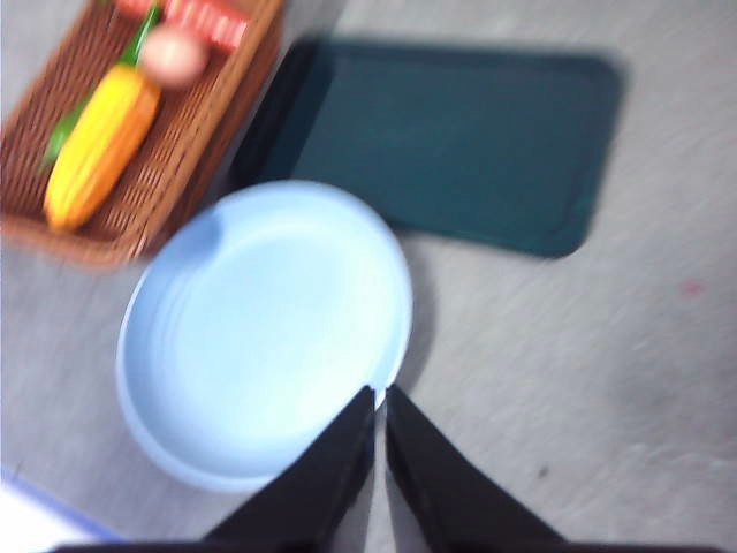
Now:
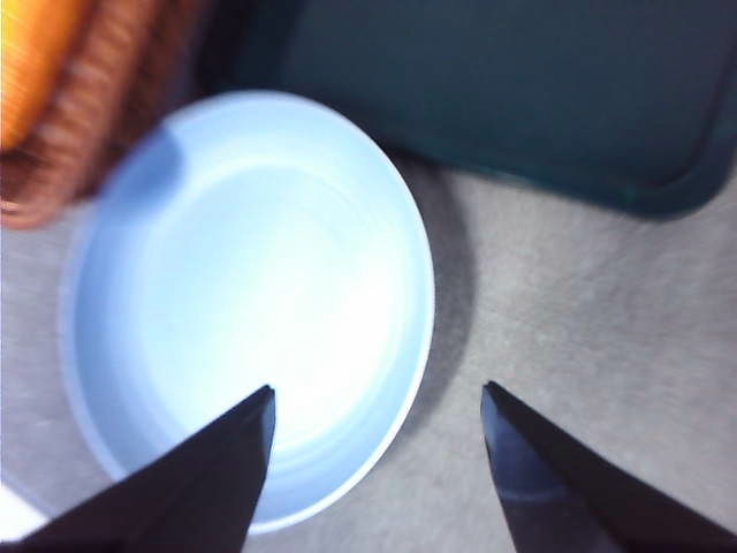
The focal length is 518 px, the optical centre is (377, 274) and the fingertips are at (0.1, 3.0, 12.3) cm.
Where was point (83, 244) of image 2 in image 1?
[145, 285]
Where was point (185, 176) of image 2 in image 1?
[225, 242]
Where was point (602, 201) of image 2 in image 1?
[514, 248]
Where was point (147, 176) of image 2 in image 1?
[198, 241]
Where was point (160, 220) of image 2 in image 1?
[205, 269]
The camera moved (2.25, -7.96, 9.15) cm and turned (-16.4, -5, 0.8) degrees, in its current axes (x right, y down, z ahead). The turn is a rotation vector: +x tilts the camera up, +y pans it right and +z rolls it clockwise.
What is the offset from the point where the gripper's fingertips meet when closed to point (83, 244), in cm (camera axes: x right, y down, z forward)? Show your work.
Same point in image 1: (145, 285)
Lens distortion: small
Corrected for the turn = (145, 285) rotated by (16.4, 5, -0.8) degrees = (190, 139)
Parallax in x = 190 − 83 = 107 px
Pixels from centre = 190 − 377 = -187 px
Depth = (focal length × move right − pixels from centre × move ahead) / parallax = (518 × 2.25 − (-187) × 9.15) / 107 = (1165.5 − (-1711.05)) / 107 = 2876.55 / 107 = 26.9 cm
Right of the camera = (x − centre x) × depth / focal length = (83 − 377) × 26.9 / 518 = -15.3 cm
Down from the camera = (y − centre y) × depth / focal length = (244 − 274) × 26.9 / 518 = -1.6 cm
Offset = (right, down, depth) − fingertips = (-15.3, -1.6, 26.9) − (0.1, 3.0, 12.3) = (-15.4, -4.6, 14.6) cm
Is that point where the fingertips would close? no
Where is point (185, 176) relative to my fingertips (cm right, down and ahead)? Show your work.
Same point in image 1: (225, 242)
Lens distortion: small
Corrected for the turn = (225, 242) rotated by (16.4, 5, -0.8) degrees = (264, 91)
Parallax in y = 91 − 176 = -85 px
Pixels from centre = 91 − 274 = -183 px
Depth = (focal length × move down − pixels from centre × move ahead) / parallax = (518 × (-7.96) − (-183) × 9.15) / (-85) = (-4123.28 − (-1674.45)) / (-85) = -2448.83 / (-85) = 28.8 cm
Right of the camera = (x − centre x) × depth / focal length = (185 − 377) × 28.8 / 518 = -10.7 cm
Down from the camera = (y − centre y) × depth / focal length = (176 − 274) × 28.8 / 518 = -5.4 cm
Offset = (right, down, depth) − fingertips = (-10.7, -5.4, 28.8) − (0.1, 3.0, 12.3) = (-10.8, -8.4, 16.5) cm
Is that point where the fingertips would close? no
